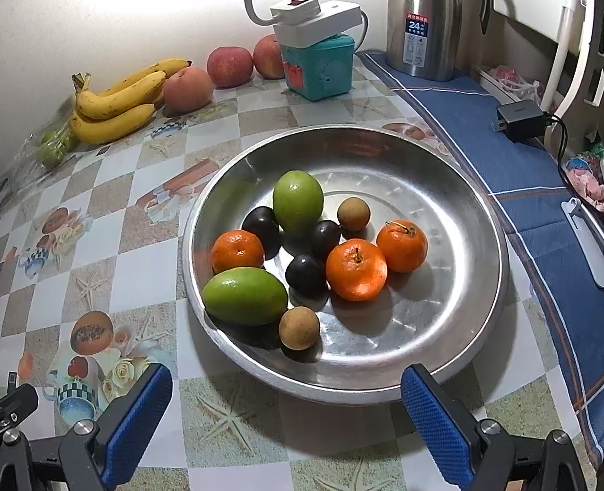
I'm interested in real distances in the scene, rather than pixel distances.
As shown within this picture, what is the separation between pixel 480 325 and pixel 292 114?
1.000 ft

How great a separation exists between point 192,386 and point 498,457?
0.178 m

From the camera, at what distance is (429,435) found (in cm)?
7.4

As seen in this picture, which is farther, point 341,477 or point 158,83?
point 158,83

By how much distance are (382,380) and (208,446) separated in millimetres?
117

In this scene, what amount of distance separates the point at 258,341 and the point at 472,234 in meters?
0.185

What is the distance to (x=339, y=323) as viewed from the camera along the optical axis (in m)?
0.187

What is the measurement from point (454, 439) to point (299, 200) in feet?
0.575

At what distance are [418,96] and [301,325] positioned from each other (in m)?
0.375

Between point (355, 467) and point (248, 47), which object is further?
point (248, 47)

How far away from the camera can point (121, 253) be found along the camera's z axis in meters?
0.236

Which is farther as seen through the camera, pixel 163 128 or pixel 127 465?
pixel 163 128

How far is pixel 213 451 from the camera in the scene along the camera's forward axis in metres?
0.140

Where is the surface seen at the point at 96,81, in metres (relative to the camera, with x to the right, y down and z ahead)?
(-0.375, -0.332, 0.384)

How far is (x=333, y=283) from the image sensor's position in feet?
0.587

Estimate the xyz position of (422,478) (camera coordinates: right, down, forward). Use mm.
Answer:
(77, 136, 121)

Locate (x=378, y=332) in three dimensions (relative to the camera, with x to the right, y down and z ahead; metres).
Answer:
(0.051, 0.056, 0.181)

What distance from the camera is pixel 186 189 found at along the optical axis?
0.274m

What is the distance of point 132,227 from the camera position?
253mm

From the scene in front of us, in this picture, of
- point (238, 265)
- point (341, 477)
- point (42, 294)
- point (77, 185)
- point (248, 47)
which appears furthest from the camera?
point (248, 47)

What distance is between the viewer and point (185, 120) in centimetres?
35.5

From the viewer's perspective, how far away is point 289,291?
0.666 feet

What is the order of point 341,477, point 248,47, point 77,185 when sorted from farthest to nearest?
point 248,47, point 77,185, point 341,477
